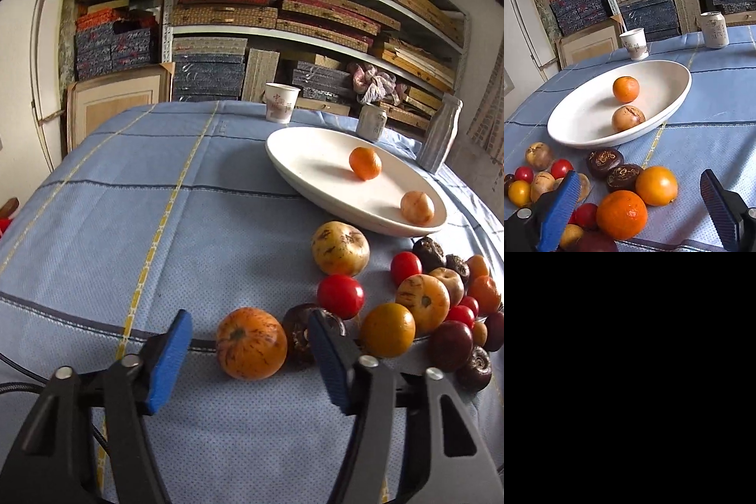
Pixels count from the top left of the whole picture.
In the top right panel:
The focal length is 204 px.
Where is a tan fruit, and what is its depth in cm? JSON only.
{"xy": [628, 119], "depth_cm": 25.3}
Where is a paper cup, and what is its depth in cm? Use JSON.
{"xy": [635, 43], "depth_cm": 53.7}
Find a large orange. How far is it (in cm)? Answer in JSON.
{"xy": [621, 214], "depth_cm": 14.8}
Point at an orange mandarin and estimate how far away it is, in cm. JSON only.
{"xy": [625, 88], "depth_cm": 33.9}
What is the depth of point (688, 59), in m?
0.458
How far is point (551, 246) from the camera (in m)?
0.069
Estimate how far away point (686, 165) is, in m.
0.213
